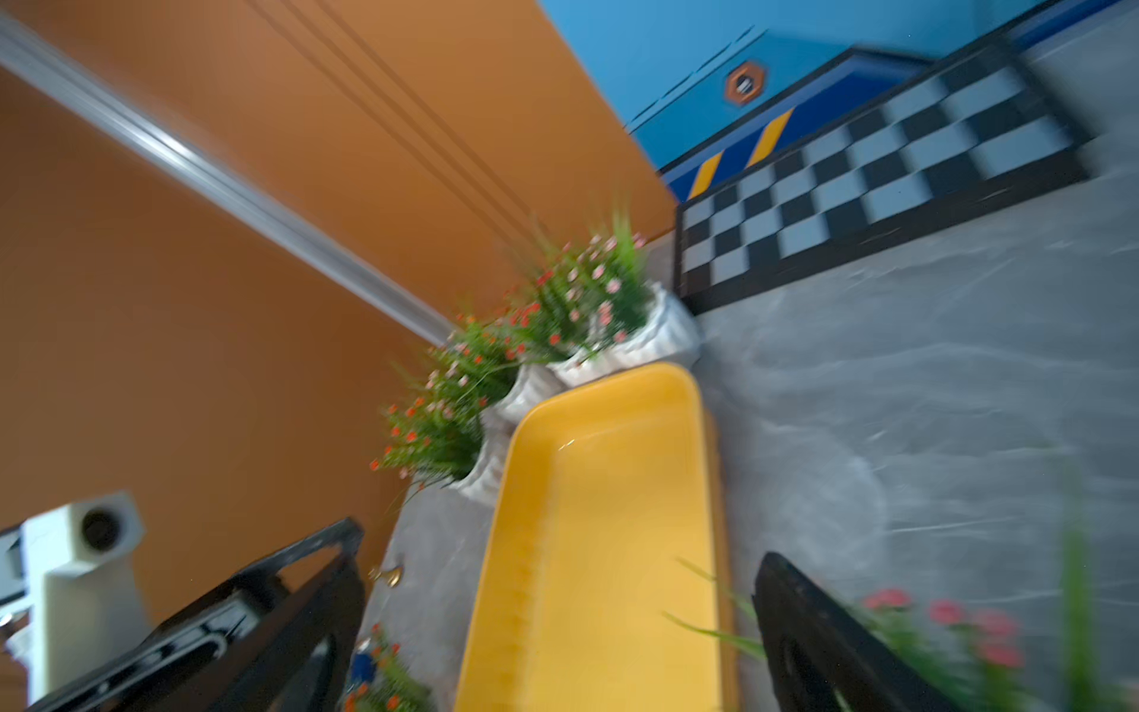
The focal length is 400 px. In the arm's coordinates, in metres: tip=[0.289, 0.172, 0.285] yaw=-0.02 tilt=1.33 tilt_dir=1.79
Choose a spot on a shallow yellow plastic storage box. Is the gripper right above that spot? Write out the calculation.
Shallow yellow plastic storage box: at (611, 485)
Spot straight below the gripper: (886, 694)
Offset right in the picture ≈ -0.177 m
Offset up in the picture ≈ 0.180 m
Picture right, in the arm's axes = (cos(yaw), sin(yaw)) = (cos(-0.02), sin(-0.02)) = (1.000, -0.020)
Picture up, in the arm's axes = (-sin(yaw), cos(yaw)) = (0.020, 1.000)
Move = offset right × picture right + offset up × picture up = -0.177 × (1.000, -0.020) + 0.180 × (0.020, 1.000) = (-0.173, 0.184) m
Target = tip + move = (0.289, 0.172) + (-0.173, 0.184) = (0.116, 0.356) m
Length of the move = √((-0.173)² + 0.184²) = 0.253 m
Lined up (within 0.02 m)? 0.253 ≥ 0.02, so no
